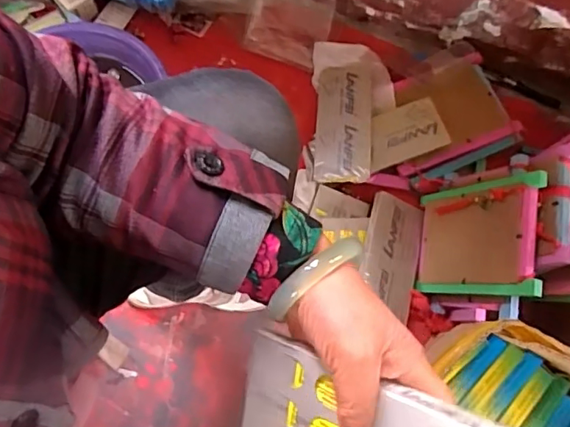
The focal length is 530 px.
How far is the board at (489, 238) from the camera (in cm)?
71.2
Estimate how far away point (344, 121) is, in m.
0.85
